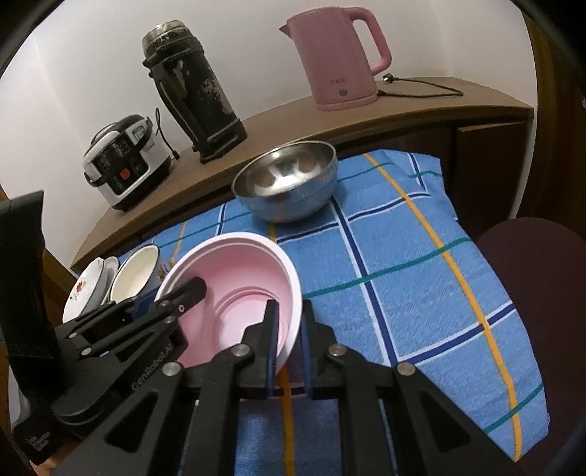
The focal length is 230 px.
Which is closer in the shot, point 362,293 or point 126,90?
point 362,293

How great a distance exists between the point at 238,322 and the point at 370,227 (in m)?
0.155

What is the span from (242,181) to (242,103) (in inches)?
19.58

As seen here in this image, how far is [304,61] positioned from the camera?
0.337 meters

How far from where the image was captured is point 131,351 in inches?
3.11

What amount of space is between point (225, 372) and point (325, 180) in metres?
0.193

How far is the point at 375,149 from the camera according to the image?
33.4cm

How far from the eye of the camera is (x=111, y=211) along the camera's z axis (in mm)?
597

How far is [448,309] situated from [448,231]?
8.1cm

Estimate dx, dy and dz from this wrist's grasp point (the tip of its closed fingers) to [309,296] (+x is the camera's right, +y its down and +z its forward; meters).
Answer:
(0.019, 0.004, 0.062)

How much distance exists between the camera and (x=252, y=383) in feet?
0.216

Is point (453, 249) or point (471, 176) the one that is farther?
point (471, 176)

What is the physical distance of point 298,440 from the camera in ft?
0.369

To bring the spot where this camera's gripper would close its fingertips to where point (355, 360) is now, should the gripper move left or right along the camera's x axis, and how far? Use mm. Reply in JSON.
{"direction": "right", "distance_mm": 24}

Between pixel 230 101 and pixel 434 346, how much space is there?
0.759 meters

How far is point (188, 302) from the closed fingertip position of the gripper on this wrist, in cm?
7.1

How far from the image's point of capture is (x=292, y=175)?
0.276 metres

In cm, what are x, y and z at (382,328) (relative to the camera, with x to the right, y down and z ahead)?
(7.2, 5.8, 15.0)

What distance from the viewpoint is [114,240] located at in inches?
16.29

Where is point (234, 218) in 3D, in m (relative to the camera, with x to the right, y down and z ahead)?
(-0.075, -0.046, 0.316)

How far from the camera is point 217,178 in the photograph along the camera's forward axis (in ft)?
1.156

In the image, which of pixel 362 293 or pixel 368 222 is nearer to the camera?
pixel 362 293

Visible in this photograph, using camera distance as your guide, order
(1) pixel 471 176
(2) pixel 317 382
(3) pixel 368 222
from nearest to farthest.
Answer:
1. (2) pixel 317 382
2. (3) pixel 368 222
3. (1) pixel 471 176

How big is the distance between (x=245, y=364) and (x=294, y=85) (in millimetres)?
737

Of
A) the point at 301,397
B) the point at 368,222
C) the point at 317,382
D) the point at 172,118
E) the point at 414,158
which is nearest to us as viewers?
the point at 317,382

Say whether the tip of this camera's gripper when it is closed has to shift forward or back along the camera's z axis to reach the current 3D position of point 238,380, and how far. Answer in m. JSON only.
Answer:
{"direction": "back", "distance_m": 0.062}

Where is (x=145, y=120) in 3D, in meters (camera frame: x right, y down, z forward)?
(-0.353, -0.328, 0.412)
